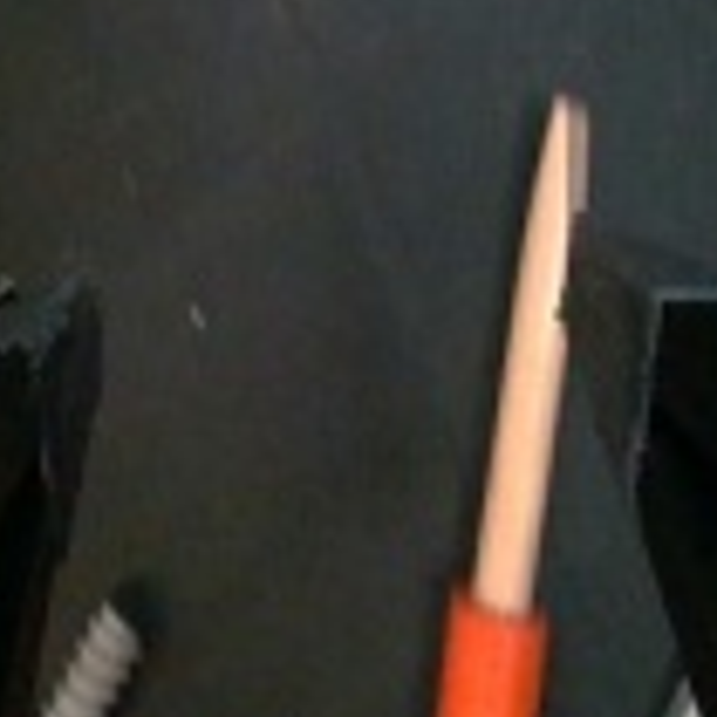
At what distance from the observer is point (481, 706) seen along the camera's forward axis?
22.3 cm

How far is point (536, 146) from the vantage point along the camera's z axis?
229 mm

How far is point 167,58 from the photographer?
231 mm

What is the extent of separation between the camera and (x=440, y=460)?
0.766 ft

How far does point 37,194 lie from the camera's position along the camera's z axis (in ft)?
0.766

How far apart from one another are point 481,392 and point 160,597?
0.252ft

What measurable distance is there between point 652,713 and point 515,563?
0.133 feet

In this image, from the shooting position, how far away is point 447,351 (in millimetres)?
232

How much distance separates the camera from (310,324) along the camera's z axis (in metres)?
0.233

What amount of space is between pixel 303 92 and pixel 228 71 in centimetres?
1.7

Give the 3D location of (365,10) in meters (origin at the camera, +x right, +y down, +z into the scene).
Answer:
(0.001, -0.057, 0.229)

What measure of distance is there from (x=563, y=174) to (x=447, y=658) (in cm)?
7.8

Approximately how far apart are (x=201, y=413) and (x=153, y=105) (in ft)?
0.169

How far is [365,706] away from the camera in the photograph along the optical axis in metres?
0.238

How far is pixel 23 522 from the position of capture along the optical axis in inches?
4.74

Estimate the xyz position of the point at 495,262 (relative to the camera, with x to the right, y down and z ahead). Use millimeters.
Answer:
(29, -16, 231)

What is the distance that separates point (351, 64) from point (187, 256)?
0.047 meters

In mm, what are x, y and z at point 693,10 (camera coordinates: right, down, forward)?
(71, -55, 227)
